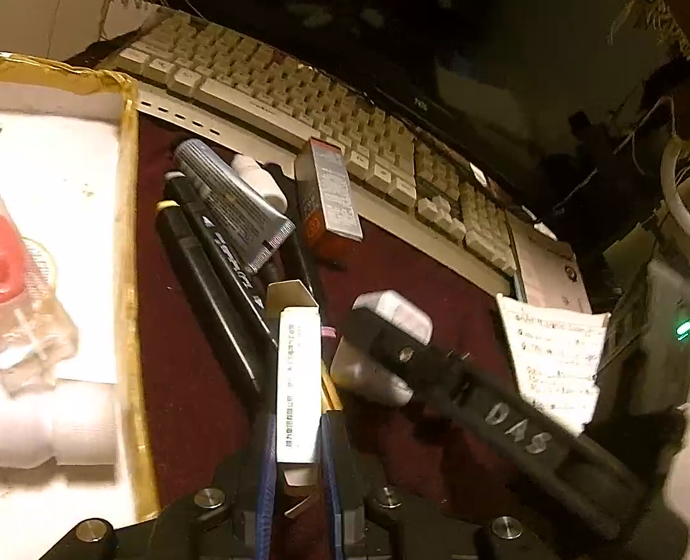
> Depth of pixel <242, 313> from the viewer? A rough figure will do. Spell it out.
Eighteen centimetres.
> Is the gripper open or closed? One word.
Closed
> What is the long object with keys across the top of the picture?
A cream computer keyboard
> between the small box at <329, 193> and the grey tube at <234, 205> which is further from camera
The small box.
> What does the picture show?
A gripper holds a small white carton over a dark red surface, with markers, a tube, boxes, a keyboard and a white tray around it.
